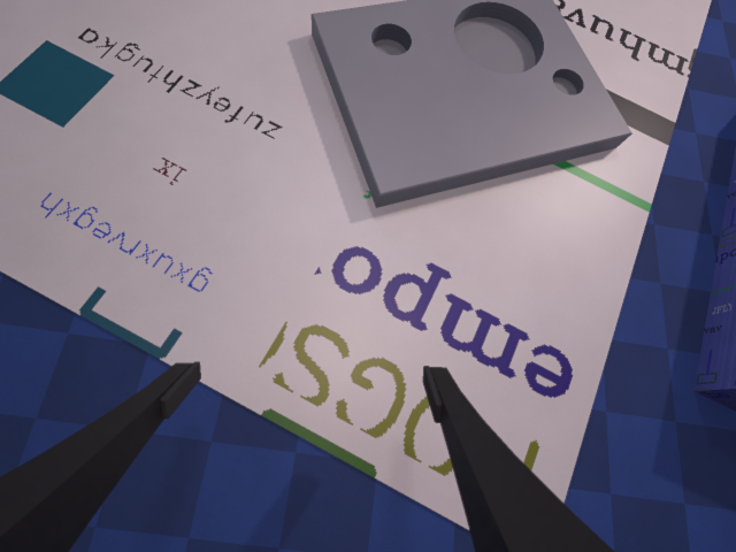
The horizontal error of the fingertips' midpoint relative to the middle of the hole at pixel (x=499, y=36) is 0.185m.
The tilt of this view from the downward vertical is 20°.
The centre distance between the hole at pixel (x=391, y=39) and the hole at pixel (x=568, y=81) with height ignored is 0.087m.
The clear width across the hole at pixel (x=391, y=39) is 0.019m.
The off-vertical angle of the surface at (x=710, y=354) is 0°.
